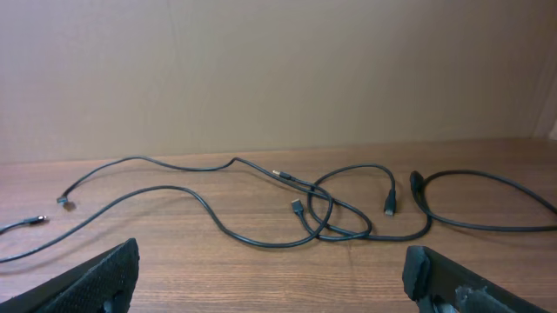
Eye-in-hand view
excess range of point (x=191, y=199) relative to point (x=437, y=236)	12.2 centimeters
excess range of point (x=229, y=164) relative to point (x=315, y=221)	17.9 centimeters
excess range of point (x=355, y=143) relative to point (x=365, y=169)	10.1 centimeters
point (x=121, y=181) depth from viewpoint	55.4 centimeters
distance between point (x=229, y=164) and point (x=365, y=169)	26.7 centimeters
